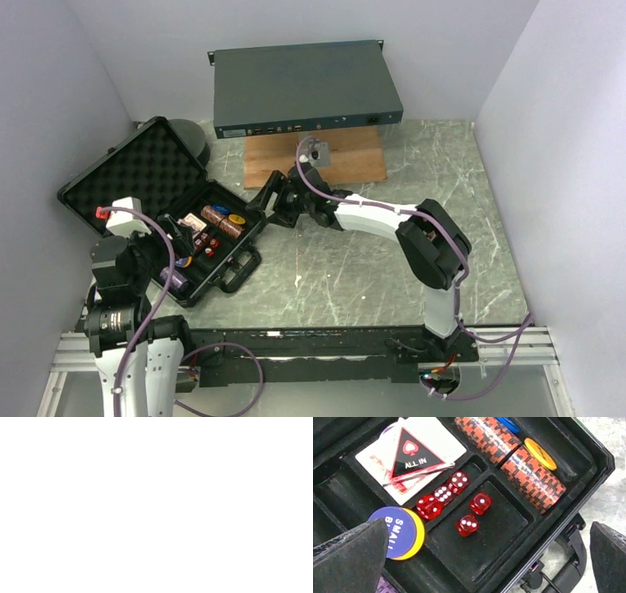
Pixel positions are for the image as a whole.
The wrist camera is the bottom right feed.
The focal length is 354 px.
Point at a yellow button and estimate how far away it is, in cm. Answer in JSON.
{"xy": [540, 455], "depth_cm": 38.9}
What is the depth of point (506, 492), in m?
0.381
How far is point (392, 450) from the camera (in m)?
0.333
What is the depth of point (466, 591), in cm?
33.3
